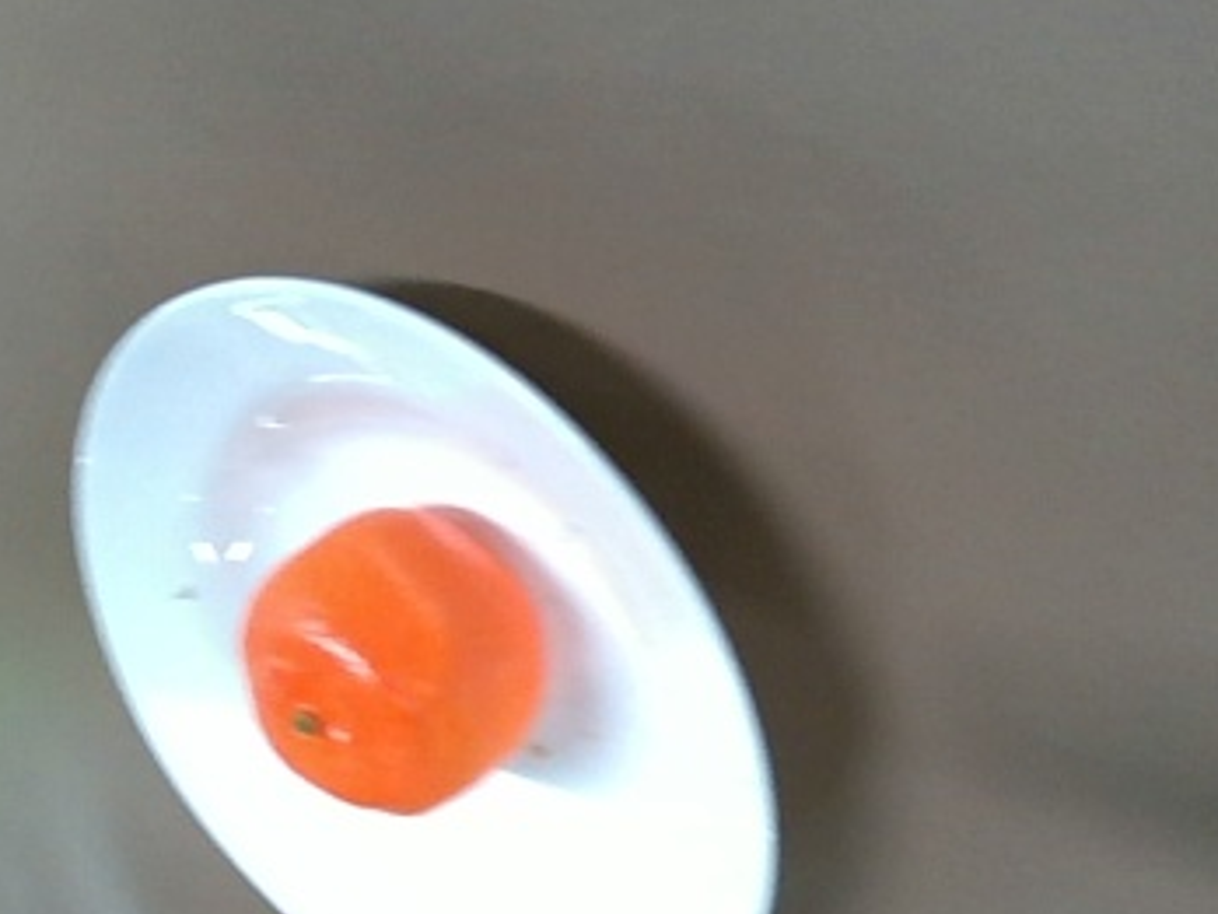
Could you tell me whether the orange @ <390, 642> would fit into a gap 1.7 inches wide?
1: Yes
2: No
2

What is the depth value of the orange @ <390, 642>?
1: 11.9 inches
2: 4.3 inches
3: 2.6 inches
4: 7.2 inches
1

